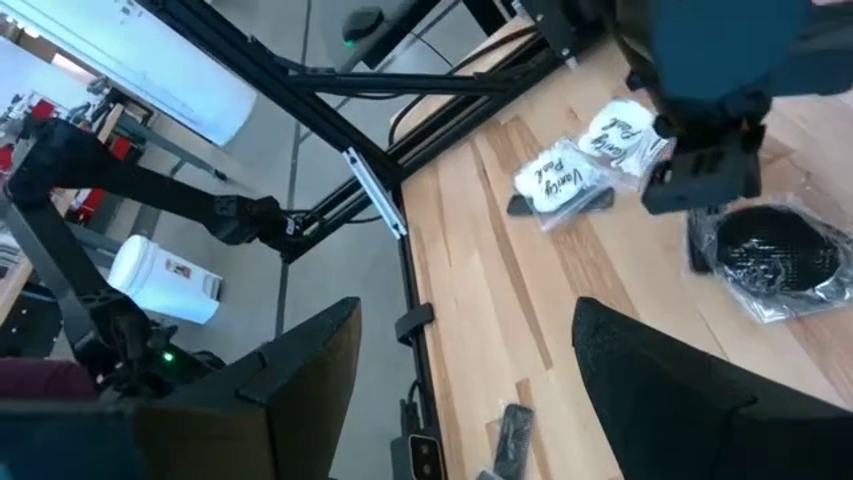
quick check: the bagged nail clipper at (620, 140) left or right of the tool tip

right

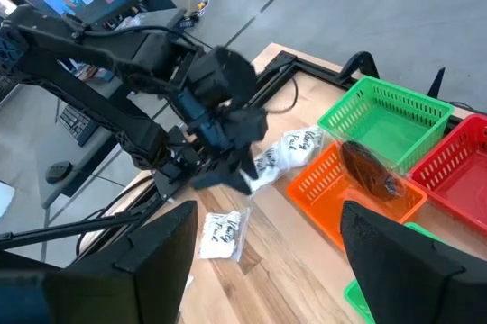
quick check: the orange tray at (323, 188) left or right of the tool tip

right

